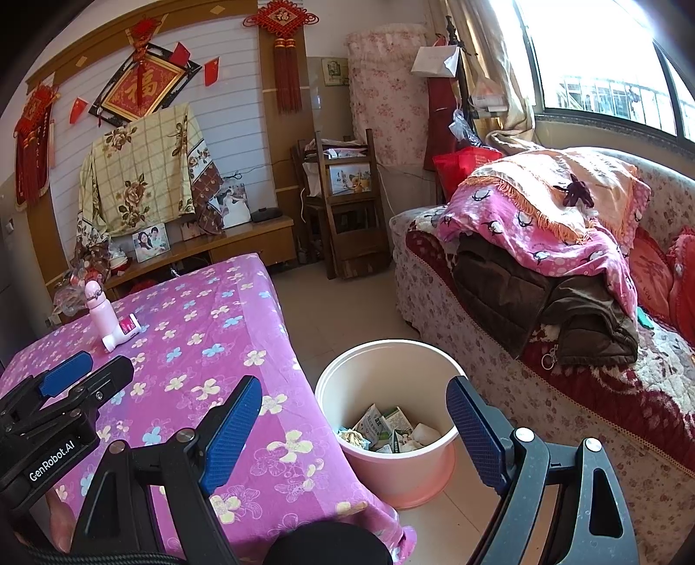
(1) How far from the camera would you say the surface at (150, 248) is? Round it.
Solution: approx. 1.38 m
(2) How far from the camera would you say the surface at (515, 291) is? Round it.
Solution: approx. 0.53 m
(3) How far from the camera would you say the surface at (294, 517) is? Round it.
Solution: approx. 0.19 m
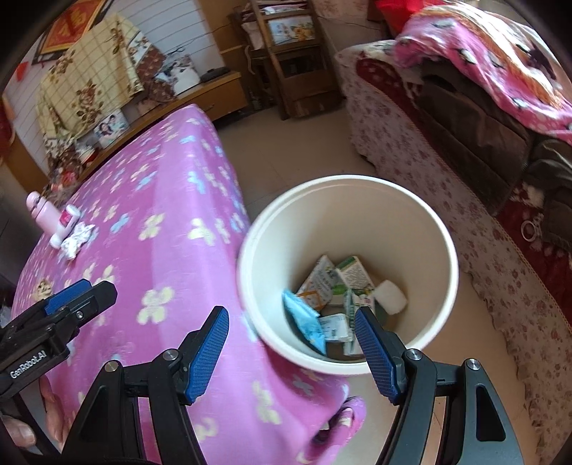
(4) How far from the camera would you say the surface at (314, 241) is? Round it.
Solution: approx. 0.41 m
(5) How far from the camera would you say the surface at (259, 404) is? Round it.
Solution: approx. 0.12 m
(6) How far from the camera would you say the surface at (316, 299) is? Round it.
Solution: approx. 0.43 m
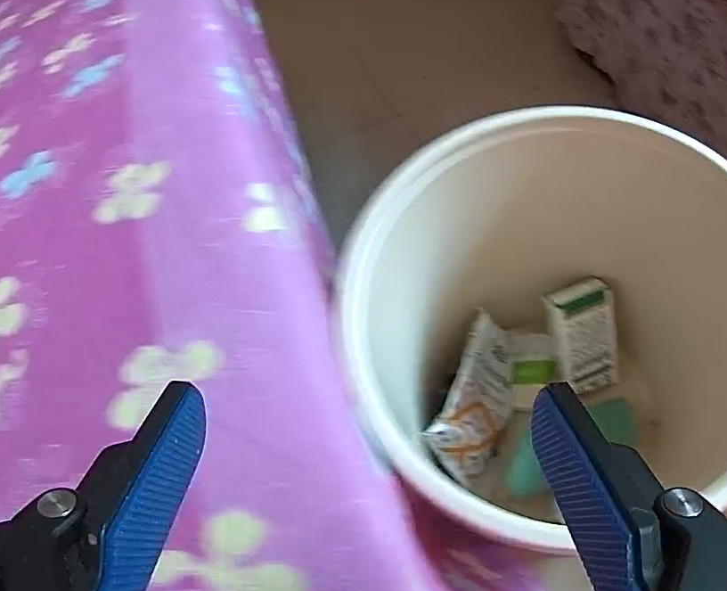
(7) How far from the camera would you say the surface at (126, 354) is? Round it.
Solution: approx. 0.20 m
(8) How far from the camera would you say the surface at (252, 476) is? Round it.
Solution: approx. 0.16 m
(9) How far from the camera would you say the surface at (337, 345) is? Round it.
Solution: approx. 0.20 m
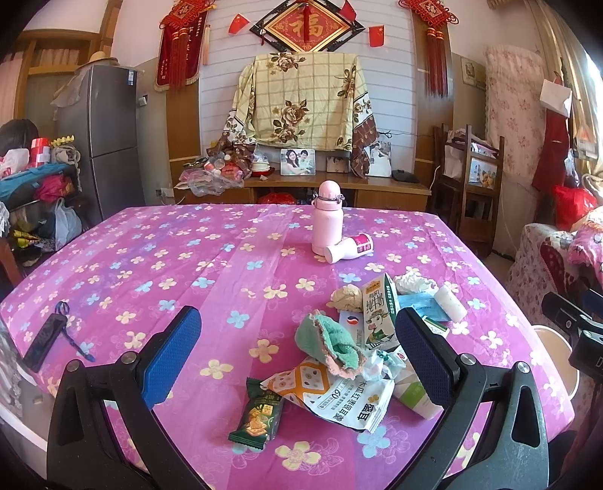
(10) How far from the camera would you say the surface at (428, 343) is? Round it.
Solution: approx. 0.08 m
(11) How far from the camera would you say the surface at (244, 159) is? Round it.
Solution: approx. 1.53 m
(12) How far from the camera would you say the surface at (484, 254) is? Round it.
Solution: approx. 1.30 m
